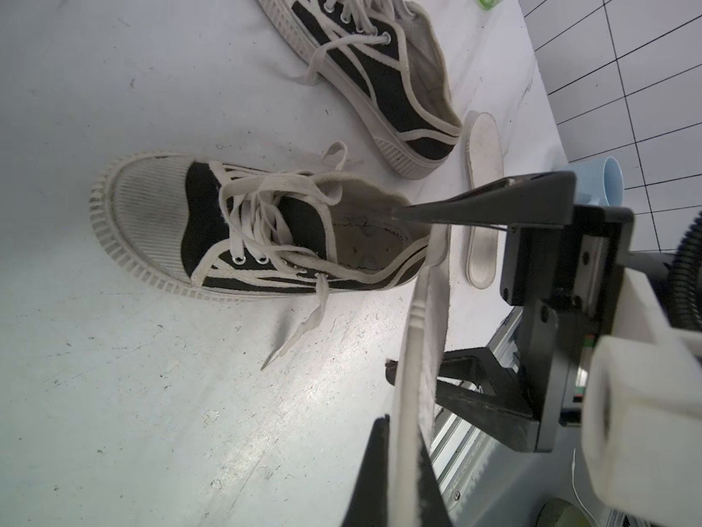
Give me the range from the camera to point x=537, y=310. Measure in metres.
0.142 metres

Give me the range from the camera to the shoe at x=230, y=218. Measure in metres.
0.188 metres

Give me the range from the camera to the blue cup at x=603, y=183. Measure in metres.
0.404 metres

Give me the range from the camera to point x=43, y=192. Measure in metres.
0.205 metres

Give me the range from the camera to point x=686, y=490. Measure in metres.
0.056 metres

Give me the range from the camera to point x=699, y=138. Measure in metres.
0.395 metres

